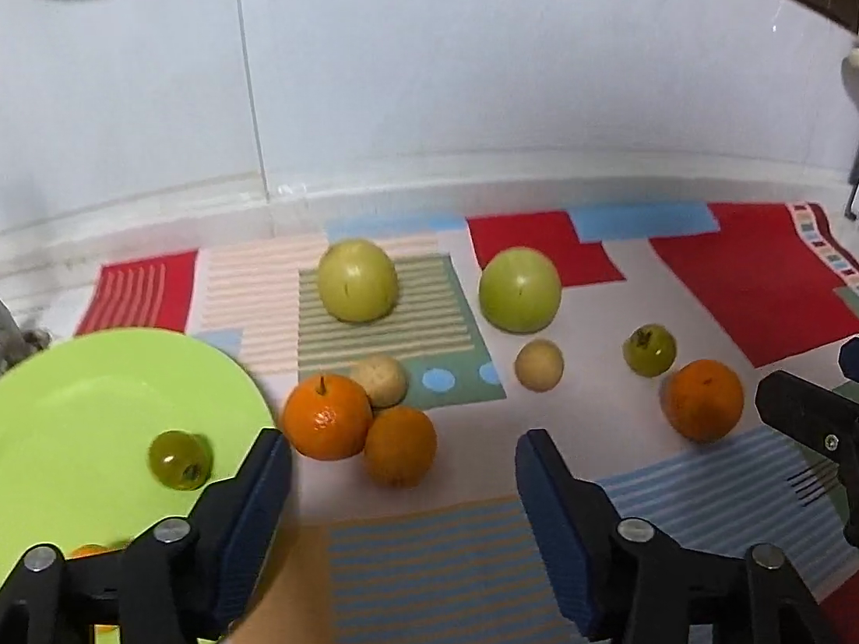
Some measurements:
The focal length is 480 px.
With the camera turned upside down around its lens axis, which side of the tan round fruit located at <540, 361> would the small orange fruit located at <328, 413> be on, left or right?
Right

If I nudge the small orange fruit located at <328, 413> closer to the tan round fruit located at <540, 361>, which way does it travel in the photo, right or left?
Right

